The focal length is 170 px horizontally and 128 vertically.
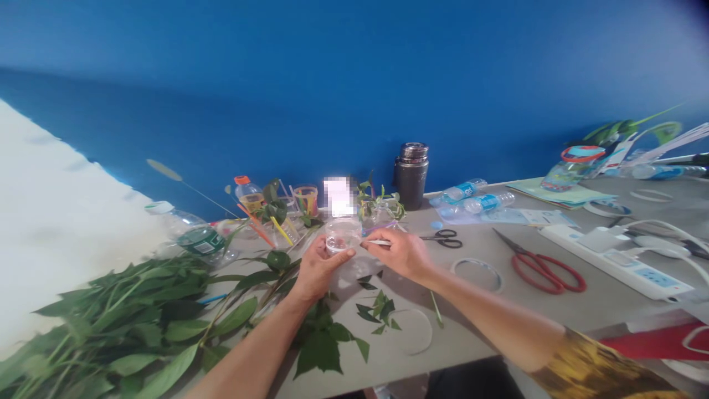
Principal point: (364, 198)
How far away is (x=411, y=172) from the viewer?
470mm

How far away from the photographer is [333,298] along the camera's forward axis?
0.33 metres

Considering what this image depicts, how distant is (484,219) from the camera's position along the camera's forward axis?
51.1cm

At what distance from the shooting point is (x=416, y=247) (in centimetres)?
27.1

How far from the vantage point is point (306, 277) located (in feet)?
0.88

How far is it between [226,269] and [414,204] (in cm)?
54.3

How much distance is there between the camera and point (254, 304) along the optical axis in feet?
1.09

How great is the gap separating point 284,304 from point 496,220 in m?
0.57

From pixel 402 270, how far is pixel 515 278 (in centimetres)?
25.6

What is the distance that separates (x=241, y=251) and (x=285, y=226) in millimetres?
165

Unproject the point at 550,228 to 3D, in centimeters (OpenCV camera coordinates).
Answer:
(45.2, 9.8, 42.6)

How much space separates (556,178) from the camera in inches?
23.30

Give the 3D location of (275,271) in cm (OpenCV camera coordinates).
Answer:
(-19.2, 21.0, 37.6)

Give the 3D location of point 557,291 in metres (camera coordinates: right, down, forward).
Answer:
(0.344, 0.222, 0.312)

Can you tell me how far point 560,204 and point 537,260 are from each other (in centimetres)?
32.7

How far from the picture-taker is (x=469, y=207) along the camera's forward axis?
544mm

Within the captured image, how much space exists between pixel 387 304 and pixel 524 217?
0.49 meters

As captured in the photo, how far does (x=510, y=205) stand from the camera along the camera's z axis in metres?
0.56
